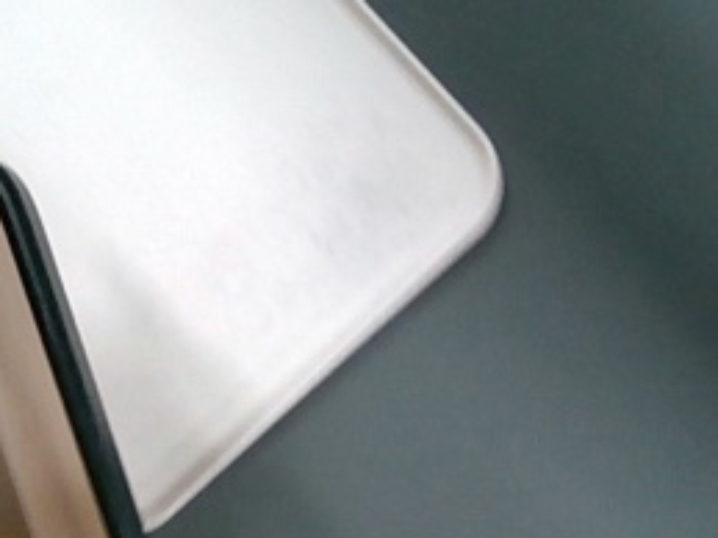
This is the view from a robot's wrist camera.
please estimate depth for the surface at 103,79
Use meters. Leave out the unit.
0.528
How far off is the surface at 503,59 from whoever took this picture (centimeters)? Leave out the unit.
52.3
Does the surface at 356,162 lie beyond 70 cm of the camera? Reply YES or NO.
NO
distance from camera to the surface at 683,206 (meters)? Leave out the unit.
0.520
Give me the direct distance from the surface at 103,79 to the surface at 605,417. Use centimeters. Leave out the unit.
29.4
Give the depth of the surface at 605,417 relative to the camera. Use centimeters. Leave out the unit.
51.8
